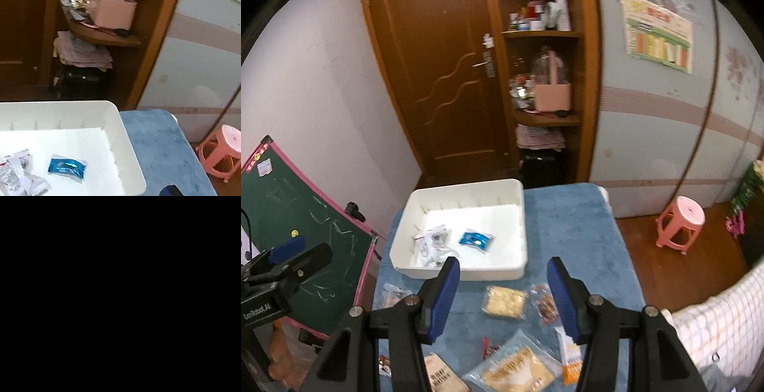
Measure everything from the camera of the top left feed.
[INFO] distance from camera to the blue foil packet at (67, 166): 47 cm.
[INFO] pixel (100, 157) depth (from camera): 53 cm.
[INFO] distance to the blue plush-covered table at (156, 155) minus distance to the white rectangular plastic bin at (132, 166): 13 cm.
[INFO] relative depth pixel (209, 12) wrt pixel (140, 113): 25 cm.
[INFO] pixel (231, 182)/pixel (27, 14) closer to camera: Pixel (27, 14).
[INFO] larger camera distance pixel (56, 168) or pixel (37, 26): Pixel (37, 26).
